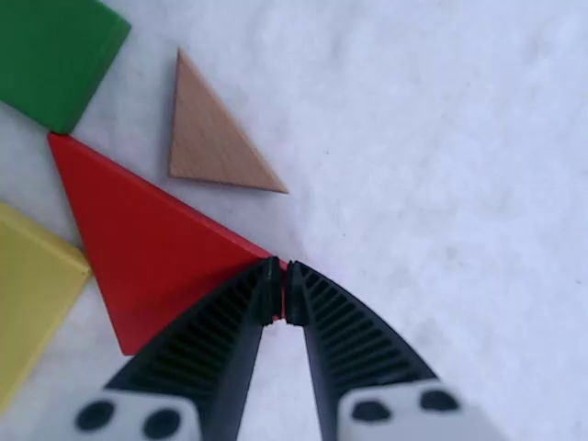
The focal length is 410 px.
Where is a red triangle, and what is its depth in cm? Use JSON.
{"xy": [146, 249], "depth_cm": 11.9}
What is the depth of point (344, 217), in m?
0.132
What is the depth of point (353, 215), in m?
0.133
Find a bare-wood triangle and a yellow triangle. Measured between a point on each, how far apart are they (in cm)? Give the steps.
Bare-wood triangle: at (211, 137), depth ≈ 11.7 cm
Yellow triangle: at (27, 293), depth ≈ 12.1 cm
Gap across the image ≈ 7.0 cm
Depth gap = 12.1 - 11.7 = 0.4 cm
Total distance = √(gap across the image² + depth gap²) = √(7.0² + 0.4²) = 7.0 cm
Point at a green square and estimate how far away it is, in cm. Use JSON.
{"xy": [50, 54], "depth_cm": 10.9}
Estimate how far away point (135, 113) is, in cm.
12.2
